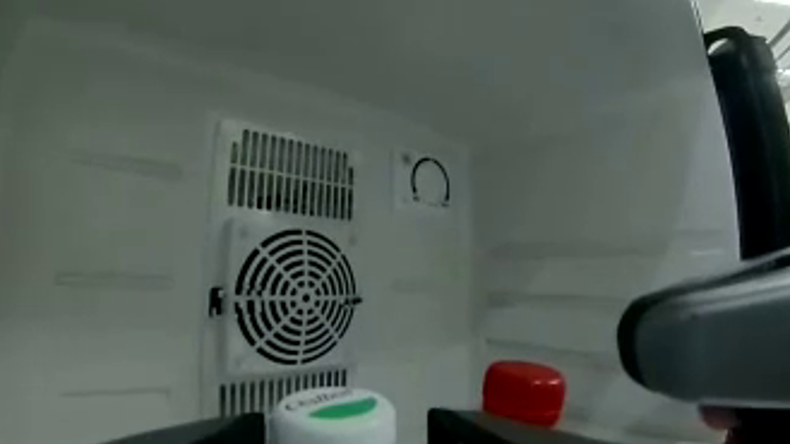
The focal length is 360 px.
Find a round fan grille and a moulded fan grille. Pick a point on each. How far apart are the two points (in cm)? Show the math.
Round fan grille: pixel (296, 286), depth ~ 20.1 cm
Moulded fan grille: pixel (296, 176), depth ~ 21.4 cm
Gap across the image ~ 6.4 cm
Depth gap = 21.4 - 20.1 = 1.3 cm
Straight-line distance = sqrt(gap across the image**2 + depth gap**2) = sqrt(6.4**2 + 1.3**2) = 6.5 cm
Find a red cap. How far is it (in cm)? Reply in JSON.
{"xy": [519, 390], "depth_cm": 12.2}
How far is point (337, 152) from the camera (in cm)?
23.0
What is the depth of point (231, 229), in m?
0.188
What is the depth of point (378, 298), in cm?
23.8
